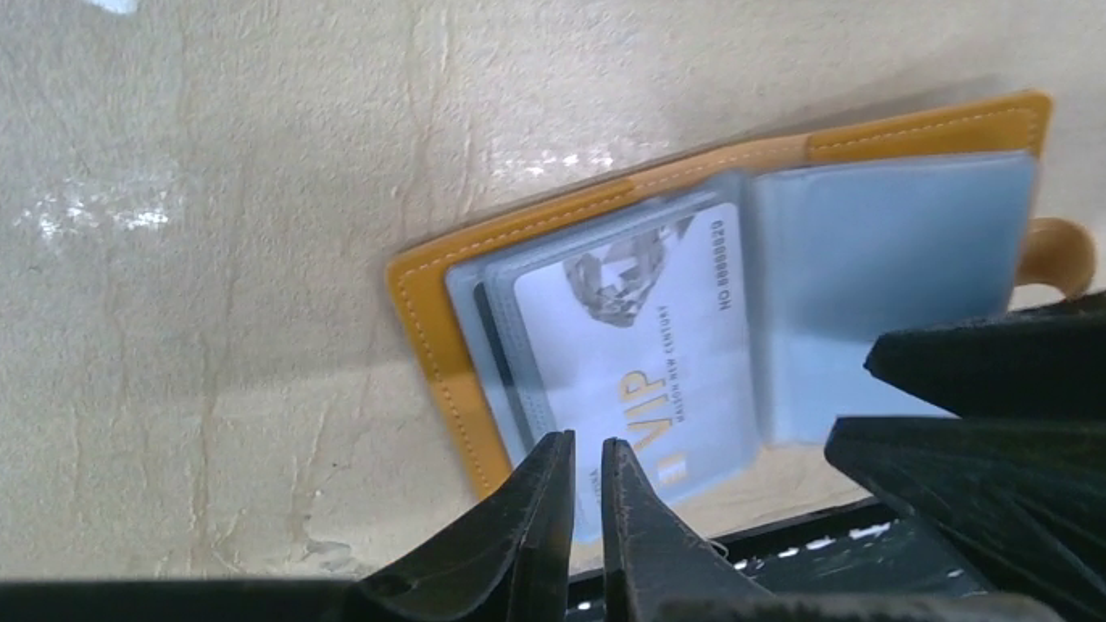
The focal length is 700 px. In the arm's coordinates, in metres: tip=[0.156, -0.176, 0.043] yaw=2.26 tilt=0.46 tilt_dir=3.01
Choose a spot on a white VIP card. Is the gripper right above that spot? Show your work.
White VIP card: pixel (636, 308)
Where the gripper would land: (559, 390)
Error right in the picture ≈ 0.019 m
Error up in the picture ≈ 0.019 m
Picture right, in the arm's axes = (cos(yaw), sin(yaw)) = (cos(2.26), sin(2.26)) = (-0.636, 0.772)
Picture up, in the arm's axes = (-sin(yaw), cos(yaw)) = (-0.772, -0.636)
Move = error right · picture right + error up · picture up = 0.019 · (-0.636, 0.772) + 0.019 · (-0.772, -0.636) = (-0.027, 0.003) m
Target = tip + move = (0.156, -0.176) + (-0.027, 0.003) = (0.129, -0.173) m
Length of the move = √((-0.027)² + 0.003²) = 0.027 m
Lined up (within 0.02 m)? 0.027 ≥ 0.02, so no
